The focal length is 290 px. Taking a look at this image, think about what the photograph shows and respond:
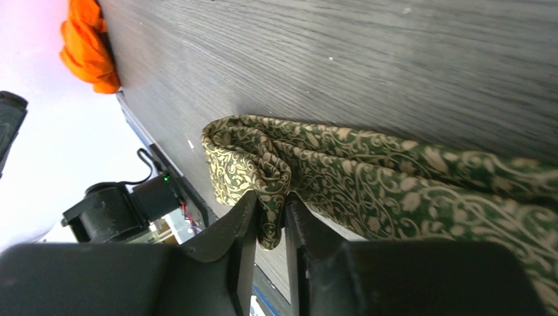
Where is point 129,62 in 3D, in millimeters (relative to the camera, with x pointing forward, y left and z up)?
(383, 198, 135)

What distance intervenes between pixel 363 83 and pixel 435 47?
2.7cm

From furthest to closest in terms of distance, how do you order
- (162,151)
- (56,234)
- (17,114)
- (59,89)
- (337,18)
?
(59,89)
(162,151)
(56,234)
(17,114)
(337,18)

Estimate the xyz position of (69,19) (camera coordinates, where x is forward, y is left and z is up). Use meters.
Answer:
(0.395, 0.290, 0.200)

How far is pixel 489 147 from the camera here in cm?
7.5

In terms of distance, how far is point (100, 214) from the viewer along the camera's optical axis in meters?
0.38

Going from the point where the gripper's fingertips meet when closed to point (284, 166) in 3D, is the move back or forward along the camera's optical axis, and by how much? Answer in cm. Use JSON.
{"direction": "back", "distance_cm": 1.8}

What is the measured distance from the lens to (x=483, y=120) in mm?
73

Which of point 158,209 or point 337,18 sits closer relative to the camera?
point 337,18

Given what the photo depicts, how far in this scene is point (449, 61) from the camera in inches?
2.91

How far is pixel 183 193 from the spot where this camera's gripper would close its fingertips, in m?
0.32

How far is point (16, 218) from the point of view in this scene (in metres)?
0.63

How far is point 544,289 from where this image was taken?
31 millimetres

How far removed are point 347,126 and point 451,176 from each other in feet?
0.15

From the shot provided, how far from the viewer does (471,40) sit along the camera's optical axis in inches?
2.68

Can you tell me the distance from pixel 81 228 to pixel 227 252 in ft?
1.32

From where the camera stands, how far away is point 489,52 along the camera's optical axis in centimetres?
6.6

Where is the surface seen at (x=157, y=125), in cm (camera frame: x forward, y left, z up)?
(41.8, 17.4, 5.3)

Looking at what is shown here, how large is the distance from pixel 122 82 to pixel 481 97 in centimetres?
54.8

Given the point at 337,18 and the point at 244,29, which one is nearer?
the point at 337,18

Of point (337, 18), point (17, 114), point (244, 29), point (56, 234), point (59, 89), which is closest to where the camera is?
point (337, 18)

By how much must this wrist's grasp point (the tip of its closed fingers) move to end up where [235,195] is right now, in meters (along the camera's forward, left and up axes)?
(0.005, 0.019, 0.000)

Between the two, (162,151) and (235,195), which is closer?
(235,195)

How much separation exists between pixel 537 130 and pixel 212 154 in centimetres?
13.6

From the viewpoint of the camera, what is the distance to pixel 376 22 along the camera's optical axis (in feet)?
0.28

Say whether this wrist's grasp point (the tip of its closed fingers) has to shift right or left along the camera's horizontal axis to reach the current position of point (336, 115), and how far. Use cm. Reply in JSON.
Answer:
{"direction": "right", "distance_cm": 2.8}

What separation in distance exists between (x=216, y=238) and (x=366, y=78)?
2.81 inches
